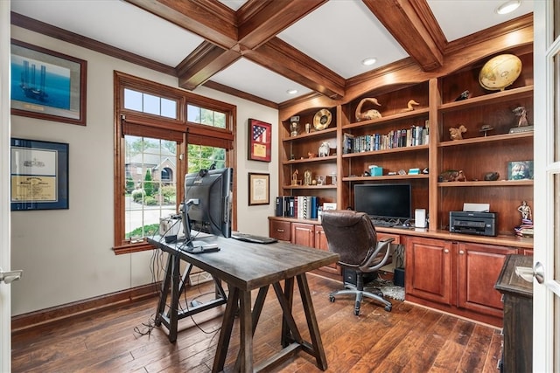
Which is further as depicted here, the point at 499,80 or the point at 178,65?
the point at 178,65

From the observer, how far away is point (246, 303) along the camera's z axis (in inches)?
52.5

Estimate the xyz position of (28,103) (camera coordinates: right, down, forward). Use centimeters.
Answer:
(-218, -72, 221)

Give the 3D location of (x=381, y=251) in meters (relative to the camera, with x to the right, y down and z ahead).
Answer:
(1.06, 0.67, 2.65)

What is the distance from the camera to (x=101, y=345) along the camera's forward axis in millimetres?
1987

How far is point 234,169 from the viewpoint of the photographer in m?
3.76

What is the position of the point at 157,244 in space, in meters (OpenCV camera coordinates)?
(-1.01, 0.48, 2.10)

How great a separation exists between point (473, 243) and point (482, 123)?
1300 mm

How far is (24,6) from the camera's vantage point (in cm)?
204

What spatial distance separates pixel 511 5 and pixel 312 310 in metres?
2.79

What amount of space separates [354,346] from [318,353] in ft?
1.37

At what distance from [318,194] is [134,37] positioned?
3.13m

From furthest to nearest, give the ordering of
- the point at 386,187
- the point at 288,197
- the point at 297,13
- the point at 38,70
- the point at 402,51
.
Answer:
the point at 288,197 → the point at 386,187 → the point at 402,51 → the point at 38,70 → the point at 297,13

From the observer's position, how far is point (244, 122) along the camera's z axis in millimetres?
3895

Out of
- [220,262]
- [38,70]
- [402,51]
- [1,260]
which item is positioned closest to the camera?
[1,260]

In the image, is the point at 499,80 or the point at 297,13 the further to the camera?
the point at 499,80

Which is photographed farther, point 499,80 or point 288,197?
point 288,197

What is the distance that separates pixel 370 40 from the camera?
8.27ft

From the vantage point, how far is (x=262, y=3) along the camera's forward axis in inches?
77.8

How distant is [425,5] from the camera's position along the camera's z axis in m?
2.01

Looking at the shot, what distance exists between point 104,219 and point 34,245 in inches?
21.5

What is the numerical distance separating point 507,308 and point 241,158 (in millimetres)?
3312

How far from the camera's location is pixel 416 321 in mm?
2338
